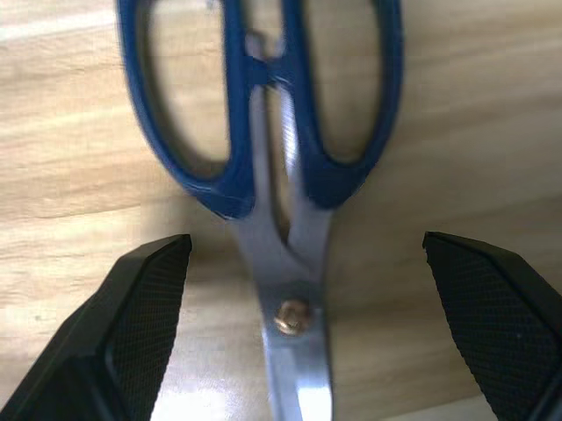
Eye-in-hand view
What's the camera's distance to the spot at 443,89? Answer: About 10.3cm
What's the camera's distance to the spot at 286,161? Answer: About 9.7cm
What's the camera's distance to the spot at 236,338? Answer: About 10.4cm
